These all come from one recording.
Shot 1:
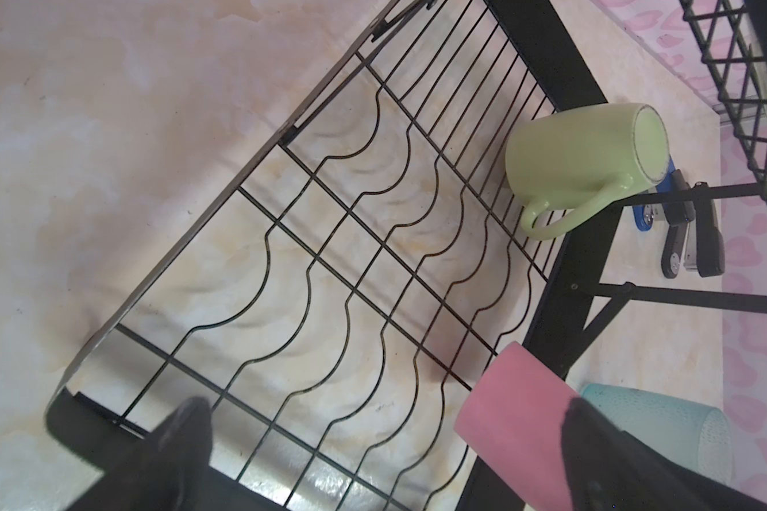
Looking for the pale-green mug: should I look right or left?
right
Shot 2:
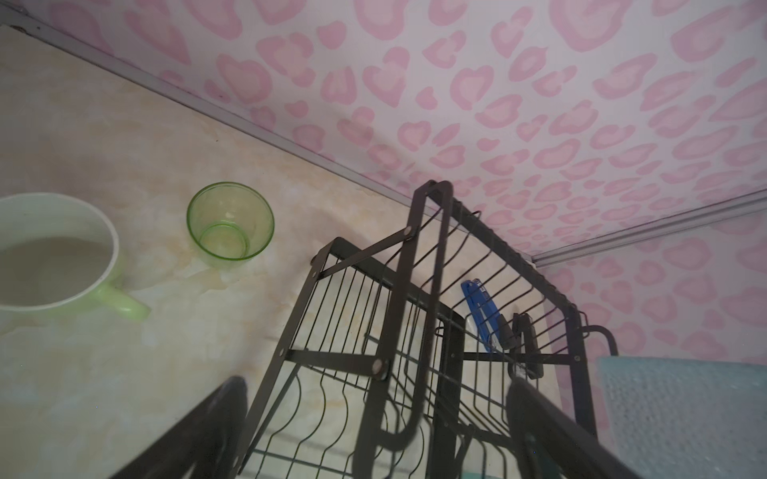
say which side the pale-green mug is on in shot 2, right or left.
left
